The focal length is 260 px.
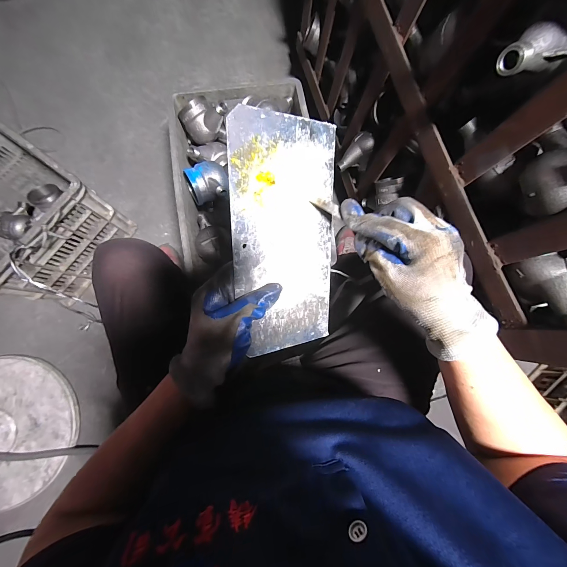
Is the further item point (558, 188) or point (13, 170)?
point (13, 170)

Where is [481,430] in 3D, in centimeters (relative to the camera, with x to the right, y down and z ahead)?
(19.9, 14.8, 25.6)

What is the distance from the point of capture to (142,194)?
0.805 m

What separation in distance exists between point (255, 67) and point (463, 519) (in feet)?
3.991

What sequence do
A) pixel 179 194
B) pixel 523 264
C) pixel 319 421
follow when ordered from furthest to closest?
pixel 179 194 → pixel 523 264 → pixel 319 421

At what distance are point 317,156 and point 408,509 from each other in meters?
0.292

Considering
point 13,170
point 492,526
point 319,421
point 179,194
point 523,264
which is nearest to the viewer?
point 492,526

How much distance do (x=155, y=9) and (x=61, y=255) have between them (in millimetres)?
921

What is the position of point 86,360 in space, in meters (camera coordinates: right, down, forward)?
(-0.583, 0.229, 0.757)

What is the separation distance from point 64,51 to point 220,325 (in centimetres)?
124.6

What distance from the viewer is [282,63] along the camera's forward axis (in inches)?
36.27

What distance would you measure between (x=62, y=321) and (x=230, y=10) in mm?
1193

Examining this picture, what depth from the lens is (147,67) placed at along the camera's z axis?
886 millimetres

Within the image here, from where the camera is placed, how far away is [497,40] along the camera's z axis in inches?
12.07

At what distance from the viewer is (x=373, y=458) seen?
184 mm

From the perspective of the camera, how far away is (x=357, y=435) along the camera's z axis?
8.09 inches

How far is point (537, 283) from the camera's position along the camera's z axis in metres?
0.334

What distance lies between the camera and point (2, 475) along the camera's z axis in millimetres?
639

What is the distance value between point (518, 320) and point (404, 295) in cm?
27.1

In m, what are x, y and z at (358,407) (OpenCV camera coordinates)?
(0.071, 0.118, 0.243)

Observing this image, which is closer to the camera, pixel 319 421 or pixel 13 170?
pixel 319 421

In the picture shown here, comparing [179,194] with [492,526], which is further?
[179,194]

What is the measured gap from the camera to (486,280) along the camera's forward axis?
1.284ft
